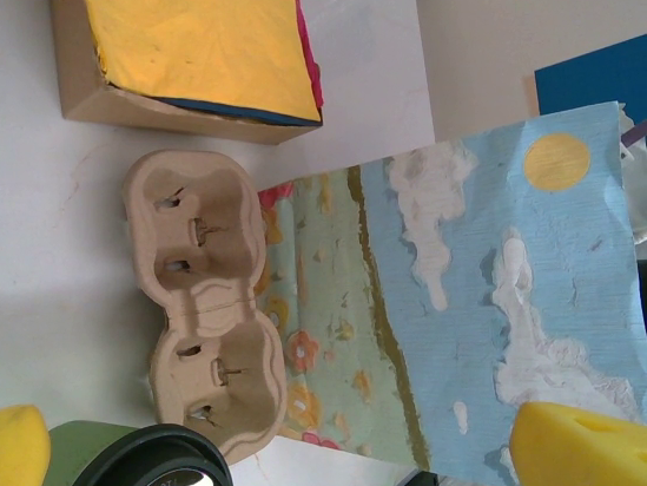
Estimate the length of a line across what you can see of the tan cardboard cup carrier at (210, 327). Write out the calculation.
Actual span ≈ 20.8 cm
Edges: (185, 151), (230, 463)
Span in pixels = √((230 − 185)² + (463 − 151)²) = 315 px
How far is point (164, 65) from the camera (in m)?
0.30
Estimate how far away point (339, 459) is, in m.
0.47
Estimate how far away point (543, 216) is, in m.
0.23
